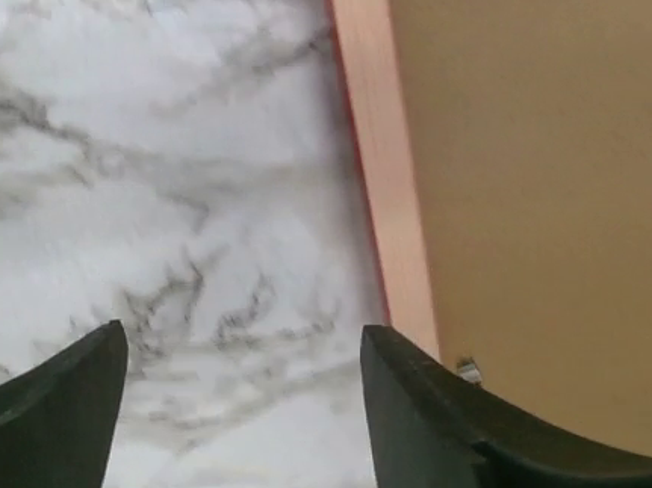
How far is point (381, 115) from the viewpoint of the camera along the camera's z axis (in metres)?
0.194

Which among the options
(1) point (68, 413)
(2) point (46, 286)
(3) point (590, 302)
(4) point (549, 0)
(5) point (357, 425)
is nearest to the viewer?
(1) point (68, 413)

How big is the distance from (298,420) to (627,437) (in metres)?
0.146

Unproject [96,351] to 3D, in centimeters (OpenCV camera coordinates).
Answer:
(-4.8, 2.3, 12.0)

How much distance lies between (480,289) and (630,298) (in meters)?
0.061

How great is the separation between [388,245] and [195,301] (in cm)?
7.6

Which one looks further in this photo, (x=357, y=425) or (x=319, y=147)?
(x=357, y=425)

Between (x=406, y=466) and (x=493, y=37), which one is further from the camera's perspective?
(x=493, y=37)

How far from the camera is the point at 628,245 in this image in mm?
230

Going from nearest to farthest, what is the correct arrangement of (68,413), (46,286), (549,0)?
(68,413) → (549,0) → (46,286)

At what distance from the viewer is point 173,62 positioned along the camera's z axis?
0.190m

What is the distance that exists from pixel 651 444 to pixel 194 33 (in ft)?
0.851

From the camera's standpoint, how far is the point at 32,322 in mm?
218

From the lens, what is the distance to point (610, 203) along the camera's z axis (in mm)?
222

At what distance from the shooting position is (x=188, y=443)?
25.2 cm

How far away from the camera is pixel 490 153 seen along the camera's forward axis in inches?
8.20

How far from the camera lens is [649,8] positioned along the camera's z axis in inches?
7.73

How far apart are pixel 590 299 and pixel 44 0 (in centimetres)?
22.1

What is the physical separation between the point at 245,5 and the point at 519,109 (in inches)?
3.75

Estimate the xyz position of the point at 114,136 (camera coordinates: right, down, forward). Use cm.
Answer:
(-7.2, -3.6, 19.6)

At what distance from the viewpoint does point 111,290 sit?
0.218 meters

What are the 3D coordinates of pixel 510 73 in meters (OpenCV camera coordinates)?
(0.059, -0.055, 0.198)

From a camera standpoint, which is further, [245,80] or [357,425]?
[357,425]
